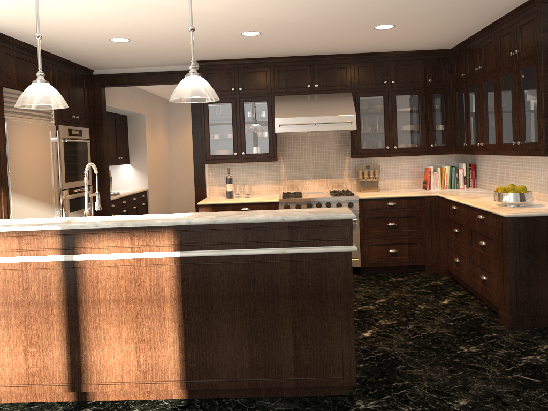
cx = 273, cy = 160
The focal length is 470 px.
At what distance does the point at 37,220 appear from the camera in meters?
2.95

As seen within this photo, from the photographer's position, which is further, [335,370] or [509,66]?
[509,66]

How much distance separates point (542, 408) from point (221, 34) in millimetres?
3742

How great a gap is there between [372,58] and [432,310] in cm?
295

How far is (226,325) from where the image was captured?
2.75m

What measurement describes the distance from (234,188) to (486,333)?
3.20 metres

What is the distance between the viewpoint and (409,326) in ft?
12.6

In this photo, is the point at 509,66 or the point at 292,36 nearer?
the point at 509,66

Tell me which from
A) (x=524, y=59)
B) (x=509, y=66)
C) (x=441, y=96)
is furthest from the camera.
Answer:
(x=441, y=96)

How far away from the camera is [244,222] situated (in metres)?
2.71

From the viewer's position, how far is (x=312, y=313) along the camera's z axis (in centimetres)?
273

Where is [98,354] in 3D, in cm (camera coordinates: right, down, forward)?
(-103, 114, 278)

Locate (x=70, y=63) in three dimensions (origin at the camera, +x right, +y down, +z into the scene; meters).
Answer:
(-2.35, -1.12, 5.44)

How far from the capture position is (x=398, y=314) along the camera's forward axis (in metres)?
4.12

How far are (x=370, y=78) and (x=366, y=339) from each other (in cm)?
315

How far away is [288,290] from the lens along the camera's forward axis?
2735 mm

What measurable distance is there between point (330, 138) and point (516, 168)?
215 centimetres

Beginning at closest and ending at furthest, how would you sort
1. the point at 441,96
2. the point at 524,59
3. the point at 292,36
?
the point at 524,59
the point at 292,36
the point at 441,96

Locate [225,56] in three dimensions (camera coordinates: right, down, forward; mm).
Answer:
(-576, -1221, 5553)

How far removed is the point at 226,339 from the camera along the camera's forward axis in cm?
275

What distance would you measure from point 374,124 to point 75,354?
4.07 meters

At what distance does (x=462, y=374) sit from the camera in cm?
301

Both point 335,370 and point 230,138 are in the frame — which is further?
point 230,138
